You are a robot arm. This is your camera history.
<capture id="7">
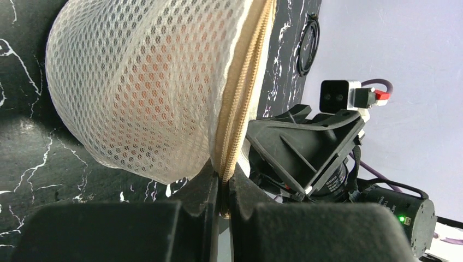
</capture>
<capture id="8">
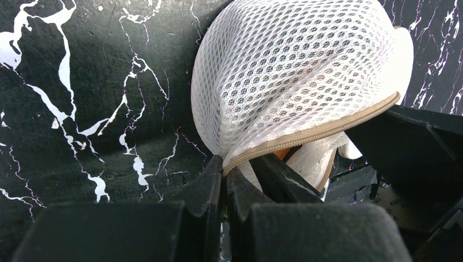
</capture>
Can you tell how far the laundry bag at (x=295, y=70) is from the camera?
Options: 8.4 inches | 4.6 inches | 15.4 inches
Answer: 4.6 inches
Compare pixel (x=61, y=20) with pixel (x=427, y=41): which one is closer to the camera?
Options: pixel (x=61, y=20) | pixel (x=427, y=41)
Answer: pixel (x=61, y=20)
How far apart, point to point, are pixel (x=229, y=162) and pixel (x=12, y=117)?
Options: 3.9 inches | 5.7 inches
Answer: 5.7 inches
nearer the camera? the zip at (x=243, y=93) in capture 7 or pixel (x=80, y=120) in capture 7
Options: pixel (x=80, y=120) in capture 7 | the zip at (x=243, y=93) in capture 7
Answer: the zip at (x=243, y=93) in capture 7
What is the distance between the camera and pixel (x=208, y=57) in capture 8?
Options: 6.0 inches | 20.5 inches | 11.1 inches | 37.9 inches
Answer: 6.0 inches
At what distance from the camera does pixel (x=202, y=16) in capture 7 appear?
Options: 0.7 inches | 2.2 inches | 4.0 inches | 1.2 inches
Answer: 4.0 inches
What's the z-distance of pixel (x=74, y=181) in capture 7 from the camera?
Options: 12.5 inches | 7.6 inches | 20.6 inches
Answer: 7.6 inches
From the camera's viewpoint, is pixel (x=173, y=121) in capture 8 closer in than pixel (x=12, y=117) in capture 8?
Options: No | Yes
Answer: No
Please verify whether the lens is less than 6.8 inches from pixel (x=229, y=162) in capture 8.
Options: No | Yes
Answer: Yes
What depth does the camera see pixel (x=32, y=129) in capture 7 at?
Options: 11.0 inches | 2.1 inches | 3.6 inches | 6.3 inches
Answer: 6.3 inches
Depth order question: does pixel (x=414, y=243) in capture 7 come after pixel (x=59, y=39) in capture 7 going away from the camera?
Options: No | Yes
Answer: Yes
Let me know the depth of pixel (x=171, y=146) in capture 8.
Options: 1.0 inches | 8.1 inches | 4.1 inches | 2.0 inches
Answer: 8.1 inches
